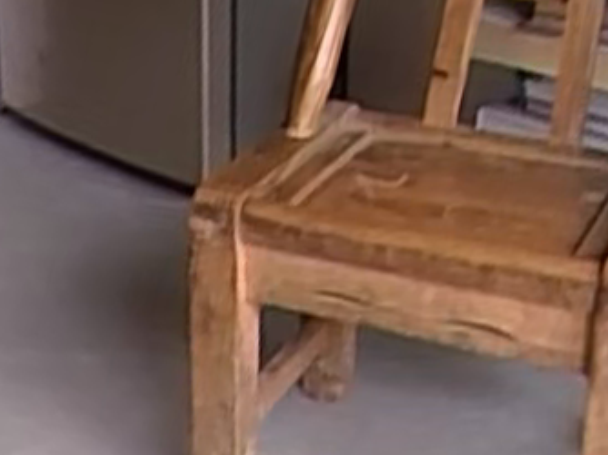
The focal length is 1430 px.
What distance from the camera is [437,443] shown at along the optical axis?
143.3 cm

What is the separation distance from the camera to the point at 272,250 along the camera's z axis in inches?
44.78

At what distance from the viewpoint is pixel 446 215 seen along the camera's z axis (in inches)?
45.19

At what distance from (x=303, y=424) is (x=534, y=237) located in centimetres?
42.6

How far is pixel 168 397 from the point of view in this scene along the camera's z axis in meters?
1.440

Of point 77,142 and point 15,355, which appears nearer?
point 15,355

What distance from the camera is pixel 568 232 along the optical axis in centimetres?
114.5

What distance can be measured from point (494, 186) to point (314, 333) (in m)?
0.256

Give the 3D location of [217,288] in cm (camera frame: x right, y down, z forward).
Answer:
(-7.1, 5.0, 117.4)

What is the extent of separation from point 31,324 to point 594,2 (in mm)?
799

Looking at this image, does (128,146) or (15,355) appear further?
(128,146)

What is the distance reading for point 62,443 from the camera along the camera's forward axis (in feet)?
4.671

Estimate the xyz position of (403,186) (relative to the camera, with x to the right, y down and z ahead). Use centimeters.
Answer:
(8.3, -3.5, 121.2)

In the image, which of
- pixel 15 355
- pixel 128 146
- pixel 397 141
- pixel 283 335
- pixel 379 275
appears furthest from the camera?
pixel 128 146

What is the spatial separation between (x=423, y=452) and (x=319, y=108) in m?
0.366

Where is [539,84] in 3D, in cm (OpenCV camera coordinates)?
(24.2, -14.8, 149.6)

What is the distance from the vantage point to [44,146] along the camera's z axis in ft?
7.034

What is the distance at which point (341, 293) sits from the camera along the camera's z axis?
114.4 centimetres

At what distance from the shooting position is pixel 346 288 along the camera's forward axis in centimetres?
114.0

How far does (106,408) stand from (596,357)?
1.937 ft

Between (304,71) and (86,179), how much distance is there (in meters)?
0.834

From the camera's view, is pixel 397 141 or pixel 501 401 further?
pixel 501 401

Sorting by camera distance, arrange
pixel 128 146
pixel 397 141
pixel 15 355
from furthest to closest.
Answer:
pixel 128 146, pixel 15 355, pixel 397 141
